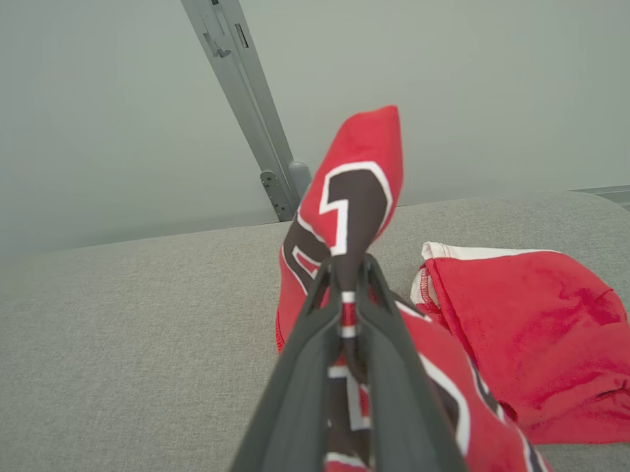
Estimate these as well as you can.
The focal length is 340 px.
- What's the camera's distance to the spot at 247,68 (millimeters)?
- 487 millimeters.
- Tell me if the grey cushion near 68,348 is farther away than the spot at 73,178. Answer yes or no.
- No.
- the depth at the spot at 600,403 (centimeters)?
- 20.4 centimeters.
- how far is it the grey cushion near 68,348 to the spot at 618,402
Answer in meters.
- 0.482 meters.
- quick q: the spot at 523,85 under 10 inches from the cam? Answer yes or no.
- No.
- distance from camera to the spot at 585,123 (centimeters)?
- 46.0 centimeters.
